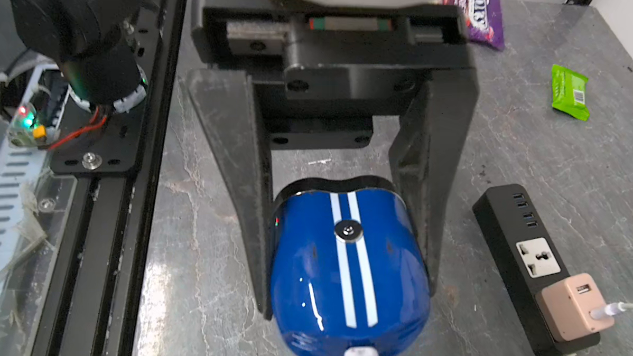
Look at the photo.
(1) Depth of the pinkish adapter at column 570, row 307 from the viewer, in centimeters? A rough figure will do. Number only.
Solution: 28
(2) Depth of the electric shaver at column 348, row 273 from the viewer, in centimeters? A rough figure will do. Number only.
Solution: 11
(3) Depth of the black power strip at column 524, row 252 from the viewer, in centimeters? A rough figure will do. Number only.
Solution: 34
(4) how wide would u say the pinkish adapter at column 570, row 307 is
Report lengths in centimeters. A rough figure will do. Number only.
Solution: 5
